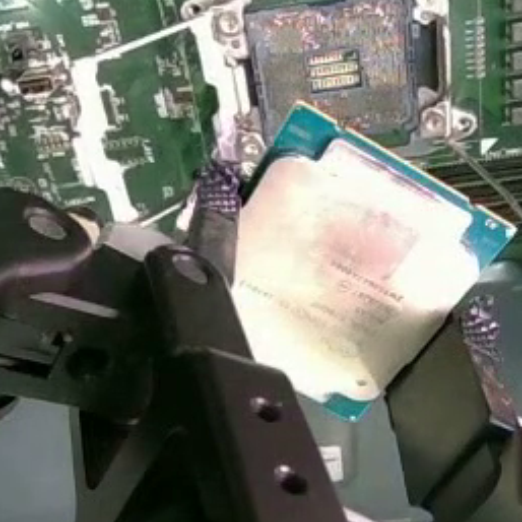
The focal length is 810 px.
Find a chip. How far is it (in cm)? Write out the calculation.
Position in the image: (356, 271)
Edges: (242, 209), (437, 326)
Apparent span = sqrt((437 - 242)^2 + (326 - 209)^2) = 227 px
Real span: about 4.2 cm
Depth = focal length * real span / apparent span = 810 * 4.2 / 227 = 15.0 cm
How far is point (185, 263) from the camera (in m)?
0.11
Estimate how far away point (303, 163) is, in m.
0.13
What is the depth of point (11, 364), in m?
0.10
